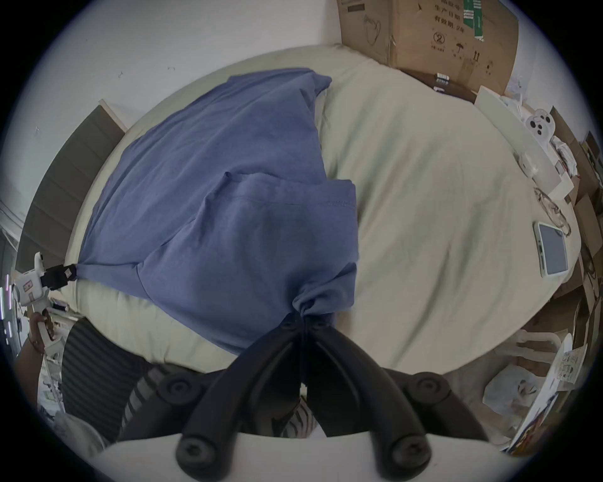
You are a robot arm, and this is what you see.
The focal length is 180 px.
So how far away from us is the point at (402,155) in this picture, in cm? In this image, the depth of the point at (402,155) is roughly 14.9 cm.
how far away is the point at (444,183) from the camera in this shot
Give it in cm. From where the picture was taken, the point at (444,183) is about 13.0 cm away.
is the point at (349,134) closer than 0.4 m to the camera yes
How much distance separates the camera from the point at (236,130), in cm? The estimated depth of the point at (236,130) from the camera is 17.2 cm.
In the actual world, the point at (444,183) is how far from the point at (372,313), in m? The point at (444,183) and the point at (372,313) are 0.141 m apart.
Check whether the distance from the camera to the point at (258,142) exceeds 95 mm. yes
